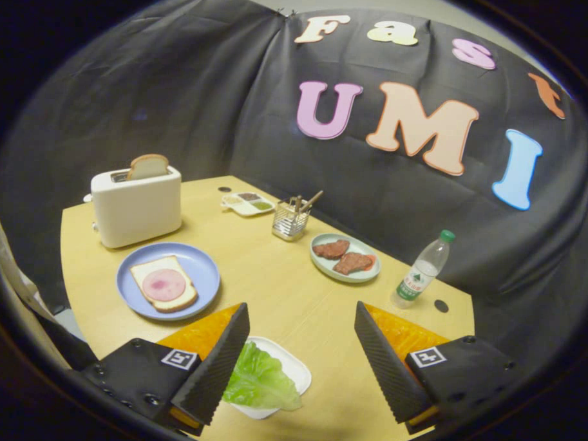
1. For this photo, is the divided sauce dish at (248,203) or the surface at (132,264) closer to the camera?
the surface at (132,264)
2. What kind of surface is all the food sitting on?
A light wooden table
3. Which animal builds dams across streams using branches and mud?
The beaver
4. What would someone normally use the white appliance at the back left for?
It is used for toasting slices of bread.
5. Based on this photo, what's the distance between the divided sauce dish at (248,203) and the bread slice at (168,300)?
50.7 cm
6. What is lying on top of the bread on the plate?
A round pink slice of meat is on top of the bread.
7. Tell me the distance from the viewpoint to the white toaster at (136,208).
36.2 cm
